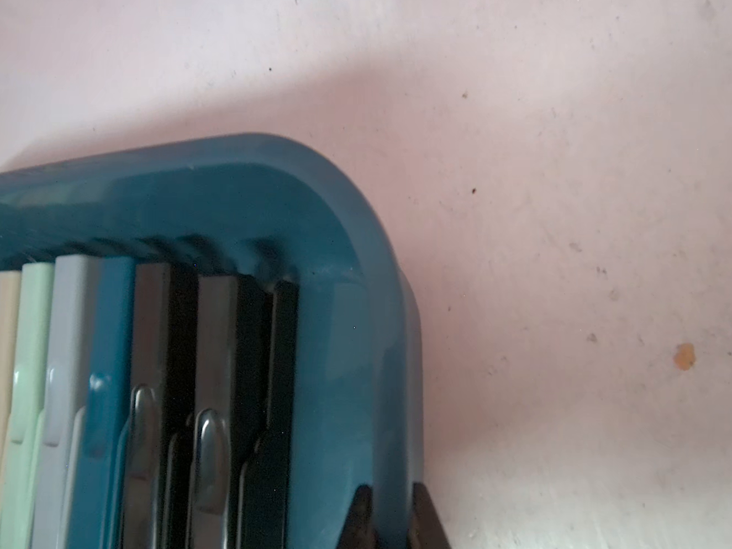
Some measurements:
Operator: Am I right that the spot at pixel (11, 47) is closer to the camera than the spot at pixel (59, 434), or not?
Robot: Nope
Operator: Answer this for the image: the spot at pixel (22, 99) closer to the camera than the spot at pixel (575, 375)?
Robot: Nope
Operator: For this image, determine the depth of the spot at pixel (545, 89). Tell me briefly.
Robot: It's about 13.9 centimetres away.
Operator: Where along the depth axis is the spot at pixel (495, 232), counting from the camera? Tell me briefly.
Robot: Close to 14.0 centimetres.
